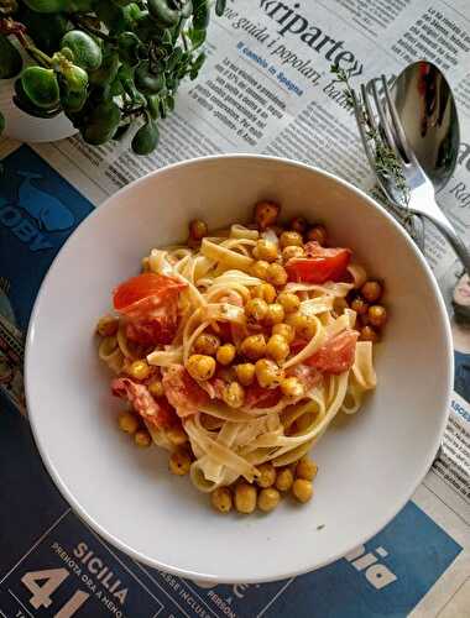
The tagliatelle pasta seen at [241, 356] sits 0.62m from the camera.
Between the fork tine seen at [397, 124] and the tomato piece seen at [145, 292], the distance is 0.18m.
Measured from the camera, the white bowl seen at [345, 449] is 0.63m away.
